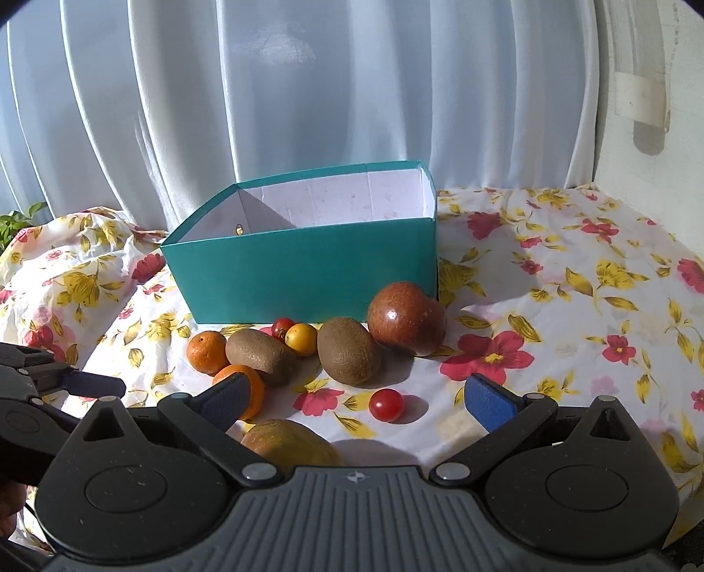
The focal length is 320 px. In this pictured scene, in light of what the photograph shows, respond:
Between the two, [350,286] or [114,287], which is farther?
[114,287]

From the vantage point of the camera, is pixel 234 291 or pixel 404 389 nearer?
pixel 404 389

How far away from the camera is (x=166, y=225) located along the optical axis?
60.0 cm

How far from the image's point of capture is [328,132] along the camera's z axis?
0.512m

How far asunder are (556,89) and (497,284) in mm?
448

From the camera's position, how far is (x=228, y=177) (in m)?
0.537

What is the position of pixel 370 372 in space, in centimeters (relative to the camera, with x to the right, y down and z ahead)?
(1.2, 5.9, 25.4)

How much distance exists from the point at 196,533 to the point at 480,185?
65.9 centimetres

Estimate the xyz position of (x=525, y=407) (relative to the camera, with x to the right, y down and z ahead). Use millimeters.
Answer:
(51, 33, 86)

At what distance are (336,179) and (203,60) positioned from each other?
0.323m

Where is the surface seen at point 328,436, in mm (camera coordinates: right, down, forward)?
(-20, 105, 231)

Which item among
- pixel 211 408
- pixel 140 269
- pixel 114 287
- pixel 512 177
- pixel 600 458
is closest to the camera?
pixel 600 458

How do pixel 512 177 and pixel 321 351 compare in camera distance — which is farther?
pixel 512 177

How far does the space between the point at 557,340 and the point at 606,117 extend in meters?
0.549

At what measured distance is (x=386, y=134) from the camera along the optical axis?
20.29 inches

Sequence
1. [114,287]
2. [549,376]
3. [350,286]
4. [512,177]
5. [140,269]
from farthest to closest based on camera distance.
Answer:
[512,177] → [140,269] → [114,287] → [350,286] → [549,376]

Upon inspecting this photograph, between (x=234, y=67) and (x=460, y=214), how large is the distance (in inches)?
17.19

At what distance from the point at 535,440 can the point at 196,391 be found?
0.974ft

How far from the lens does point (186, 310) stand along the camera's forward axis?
1.292 ft

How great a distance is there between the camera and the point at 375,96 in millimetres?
472

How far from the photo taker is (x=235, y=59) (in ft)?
1.287

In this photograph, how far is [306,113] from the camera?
48.3 centimetres

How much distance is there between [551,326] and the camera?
284 millimetres
